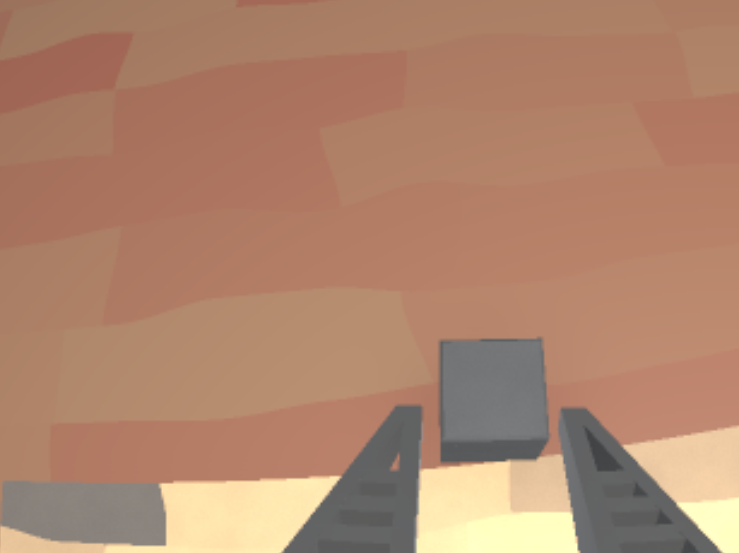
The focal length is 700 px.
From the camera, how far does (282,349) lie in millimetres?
295

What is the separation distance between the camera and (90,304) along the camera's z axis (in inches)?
12.33

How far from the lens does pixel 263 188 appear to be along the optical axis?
1.094 feet

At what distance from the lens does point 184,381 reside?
292 millimetres

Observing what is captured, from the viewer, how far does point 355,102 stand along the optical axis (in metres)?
0.354

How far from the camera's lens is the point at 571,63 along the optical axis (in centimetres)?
35.5

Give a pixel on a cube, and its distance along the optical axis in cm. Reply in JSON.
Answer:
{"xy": [492, 400], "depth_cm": 23.8}

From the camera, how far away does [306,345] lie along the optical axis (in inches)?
11.61

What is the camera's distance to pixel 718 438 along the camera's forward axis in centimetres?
25.7
